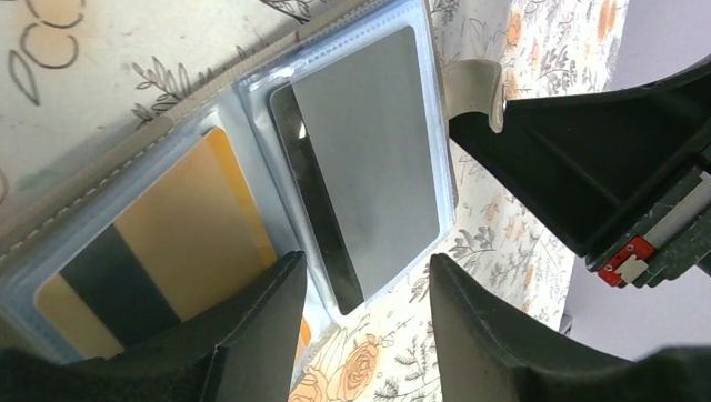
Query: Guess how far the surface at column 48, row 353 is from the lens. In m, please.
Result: 0.089 m.
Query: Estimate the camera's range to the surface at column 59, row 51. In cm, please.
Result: 8.9 cm.
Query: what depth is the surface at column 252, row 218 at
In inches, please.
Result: 4.9 in.
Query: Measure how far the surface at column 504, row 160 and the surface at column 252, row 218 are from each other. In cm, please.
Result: 11.5 cm.
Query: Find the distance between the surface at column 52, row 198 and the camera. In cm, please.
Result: 9.4 cm.
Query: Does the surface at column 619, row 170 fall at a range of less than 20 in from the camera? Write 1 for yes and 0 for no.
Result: 1
